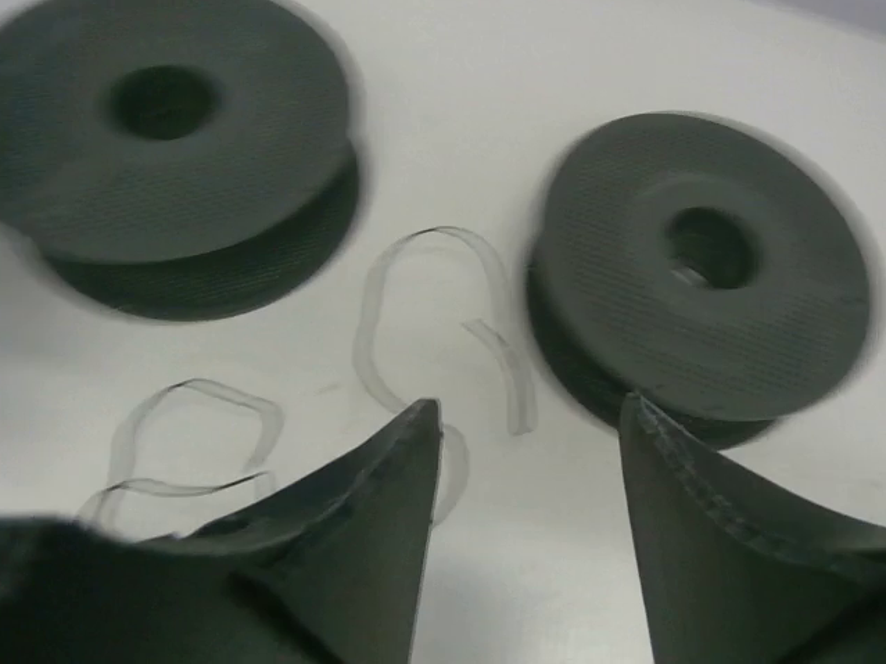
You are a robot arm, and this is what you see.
Query: So that the arms' paths don't cross, which object should the left-hand arm in the image handle, the thin flange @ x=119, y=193 or the black spool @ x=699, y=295?
Result: the thin flange
Query: Which way in the image should the thin flange be dragged so it ends up nearer the black spool, right or left?
Result: right
